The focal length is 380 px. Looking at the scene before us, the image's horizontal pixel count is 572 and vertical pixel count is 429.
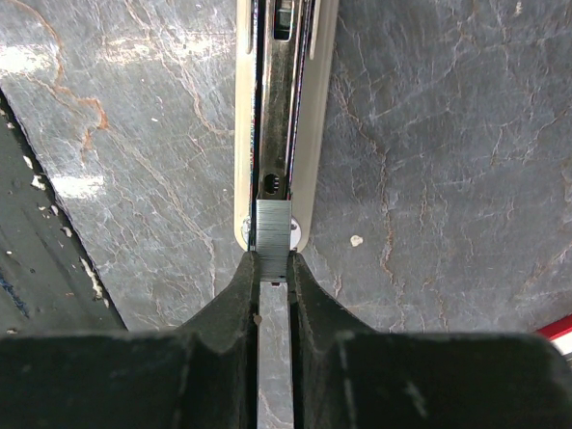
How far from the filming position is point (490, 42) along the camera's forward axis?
0.130 meters

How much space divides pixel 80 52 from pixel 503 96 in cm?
16.1

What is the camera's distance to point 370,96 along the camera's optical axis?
145mm

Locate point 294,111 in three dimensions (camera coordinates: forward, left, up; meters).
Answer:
(0.121, -0.003, 0.033)

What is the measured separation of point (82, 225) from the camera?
0.199m

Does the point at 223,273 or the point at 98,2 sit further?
the point at 223,273

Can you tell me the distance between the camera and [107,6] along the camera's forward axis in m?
0.132

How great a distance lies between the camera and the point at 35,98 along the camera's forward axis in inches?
6.12

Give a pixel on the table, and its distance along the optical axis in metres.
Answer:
(436,127), 0.151 metres

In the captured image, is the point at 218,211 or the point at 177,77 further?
the point at 218,211

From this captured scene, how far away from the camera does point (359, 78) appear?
0.141 m

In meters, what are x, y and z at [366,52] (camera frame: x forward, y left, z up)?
(0.135, -0.029, 0.058)

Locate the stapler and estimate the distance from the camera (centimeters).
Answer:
(280, 89), 11.7 centimeters

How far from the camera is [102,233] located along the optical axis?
20.2 cm

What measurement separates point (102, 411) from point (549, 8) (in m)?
0.160

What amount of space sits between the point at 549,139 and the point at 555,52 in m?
0.034

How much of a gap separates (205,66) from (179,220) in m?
0.081

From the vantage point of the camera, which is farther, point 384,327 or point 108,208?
point 384,327

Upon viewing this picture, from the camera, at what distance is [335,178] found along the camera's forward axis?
16.9 centimetres
